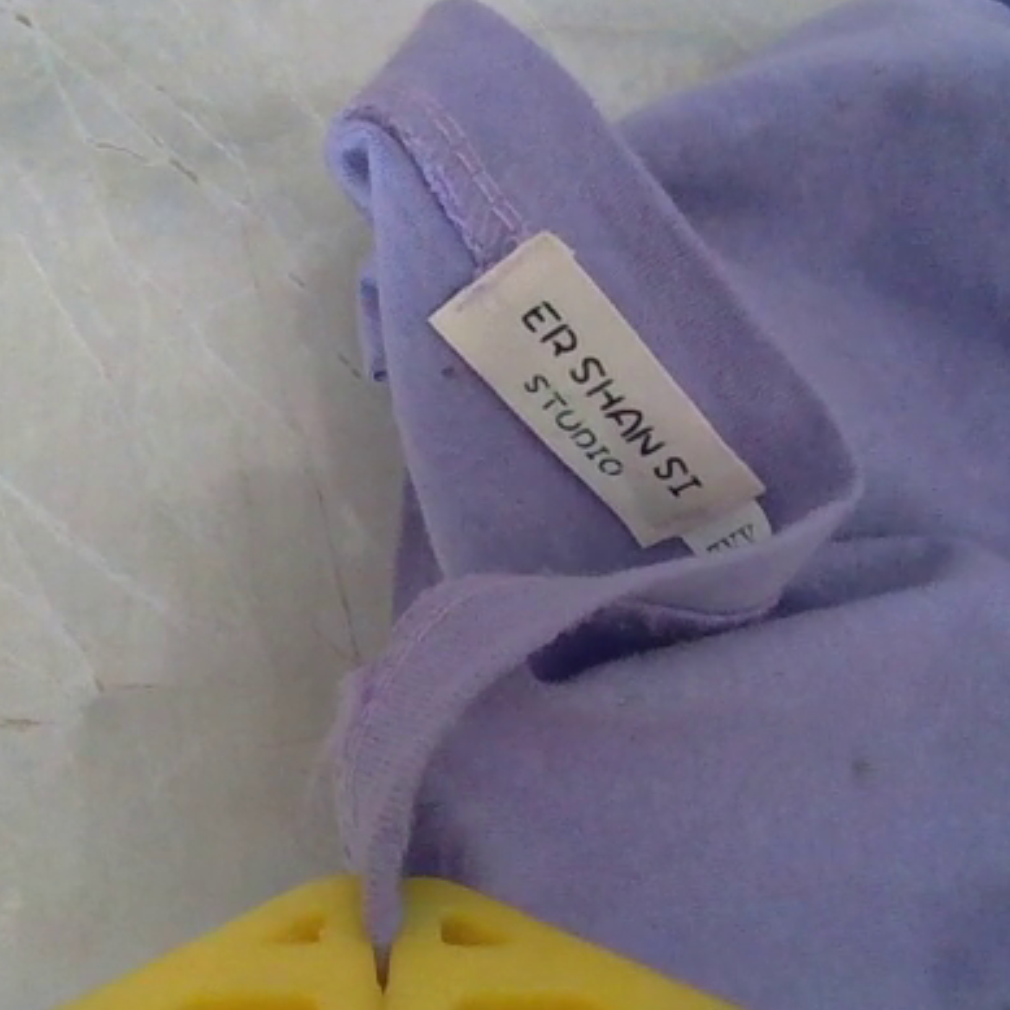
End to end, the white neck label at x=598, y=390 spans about 4.3 centimeters.
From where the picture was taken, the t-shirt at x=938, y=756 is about 11.9 centimeters away.
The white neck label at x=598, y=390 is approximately 1.7 centimeters in width.
